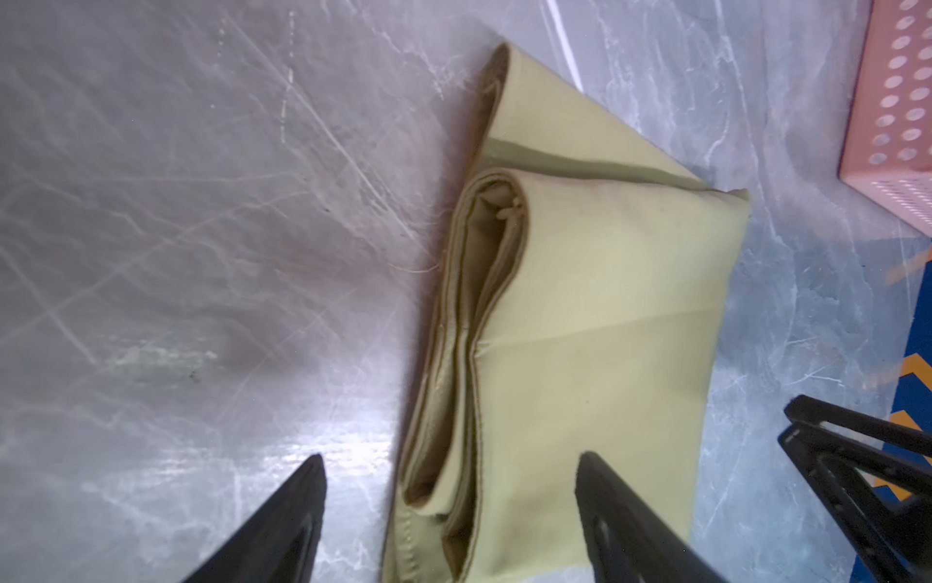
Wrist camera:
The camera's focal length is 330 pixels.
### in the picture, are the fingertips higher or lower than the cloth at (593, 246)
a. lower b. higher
a.

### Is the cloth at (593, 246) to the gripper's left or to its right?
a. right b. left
a.

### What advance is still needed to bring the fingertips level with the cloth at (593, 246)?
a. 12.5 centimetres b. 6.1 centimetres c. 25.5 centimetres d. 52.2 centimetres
b.

